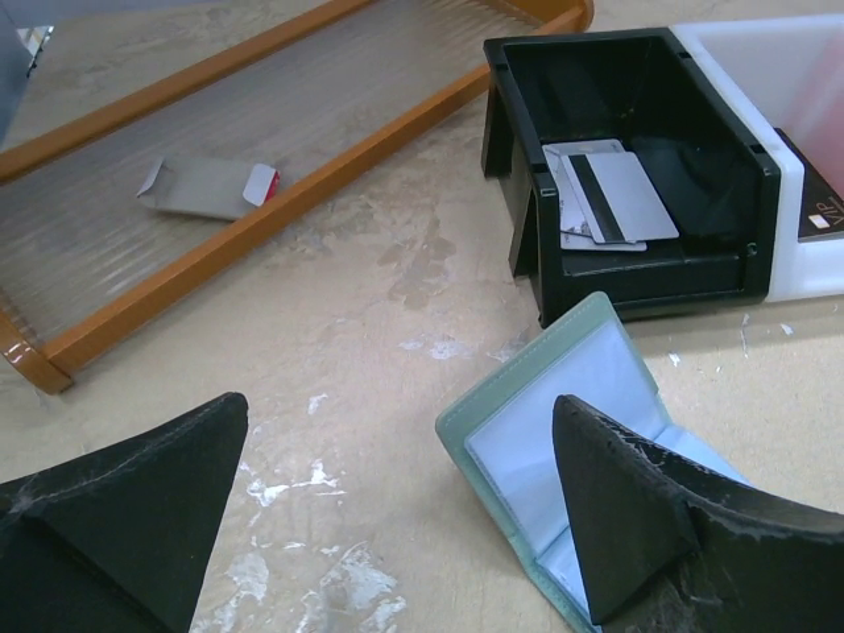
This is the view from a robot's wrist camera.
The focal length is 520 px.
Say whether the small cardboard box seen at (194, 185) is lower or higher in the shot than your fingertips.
The small cardboard box seen at (194, 185) is higher in the shot.
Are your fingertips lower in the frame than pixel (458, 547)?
No.
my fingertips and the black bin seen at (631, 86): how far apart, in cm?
I estimate 30.4 cm.
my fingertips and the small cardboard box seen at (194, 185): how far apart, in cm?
I estimate 26.3 cm.
